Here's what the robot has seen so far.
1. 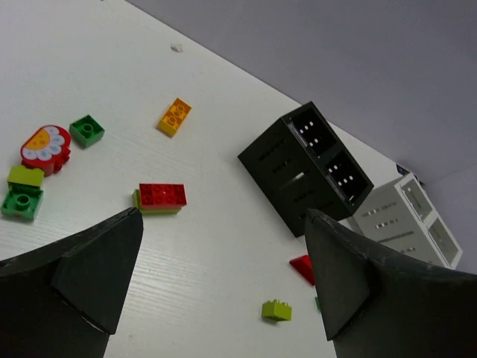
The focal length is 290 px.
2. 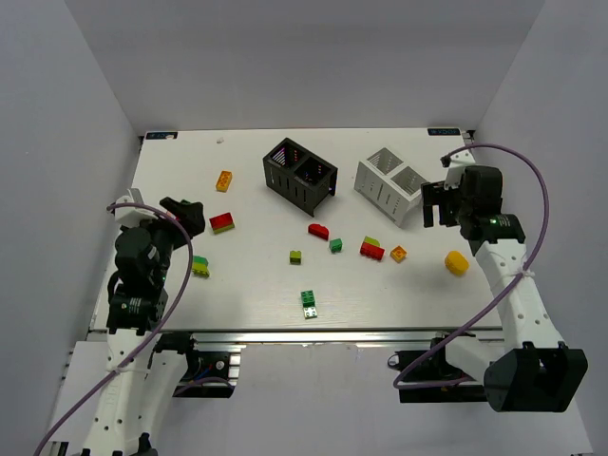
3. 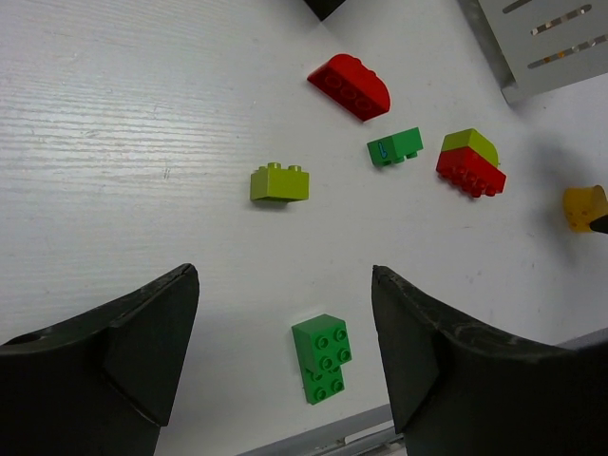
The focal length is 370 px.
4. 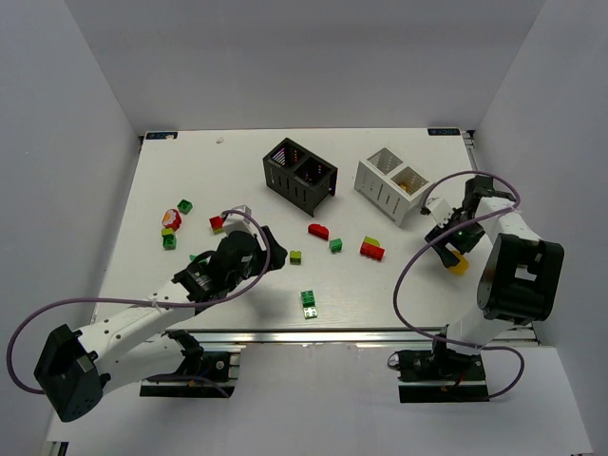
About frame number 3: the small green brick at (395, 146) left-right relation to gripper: right
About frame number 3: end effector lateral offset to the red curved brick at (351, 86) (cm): right 4.6
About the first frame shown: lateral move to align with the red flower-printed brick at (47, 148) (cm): left 22.1
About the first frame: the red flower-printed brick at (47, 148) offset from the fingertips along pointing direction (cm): 17.1
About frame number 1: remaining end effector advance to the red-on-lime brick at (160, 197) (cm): 15.0
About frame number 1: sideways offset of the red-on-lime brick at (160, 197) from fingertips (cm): left 9.2
